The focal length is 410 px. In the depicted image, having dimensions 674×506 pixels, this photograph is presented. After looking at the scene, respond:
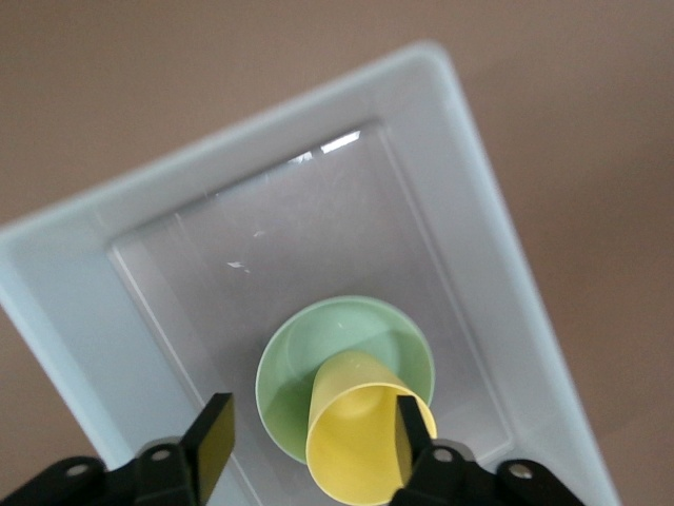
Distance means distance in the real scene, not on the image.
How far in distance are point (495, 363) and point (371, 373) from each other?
0.117 meters

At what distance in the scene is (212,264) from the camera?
0.292m

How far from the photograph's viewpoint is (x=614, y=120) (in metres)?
0.324

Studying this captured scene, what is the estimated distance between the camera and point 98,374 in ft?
0.732

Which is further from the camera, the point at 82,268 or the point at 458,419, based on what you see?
the point at 458,419

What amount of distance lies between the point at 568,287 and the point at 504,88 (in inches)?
6.62

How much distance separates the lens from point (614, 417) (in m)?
0.357

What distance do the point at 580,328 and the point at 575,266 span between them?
0.054 meters

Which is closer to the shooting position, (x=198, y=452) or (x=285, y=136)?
(x=198, y=452)

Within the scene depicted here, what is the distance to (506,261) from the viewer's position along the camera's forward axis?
231 mm

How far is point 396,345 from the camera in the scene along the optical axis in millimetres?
317

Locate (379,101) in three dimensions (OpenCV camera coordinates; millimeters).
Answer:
(25, -98, 257)

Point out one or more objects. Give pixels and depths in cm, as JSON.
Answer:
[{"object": "bowl", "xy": [348, 337], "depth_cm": 31.2}, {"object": "tipped cup", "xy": [358, 438], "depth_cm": 28.9}]

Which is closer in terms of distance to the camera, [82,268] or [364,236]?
[82,268]

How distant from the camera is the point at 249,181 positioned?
0.946 feet

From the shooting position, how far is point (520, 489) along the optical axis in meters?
0.097

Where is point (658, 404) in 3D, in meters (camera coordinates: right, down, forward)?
(0.285, 0.131, 0.362)

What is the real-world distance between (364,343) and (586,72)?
0.272 metres
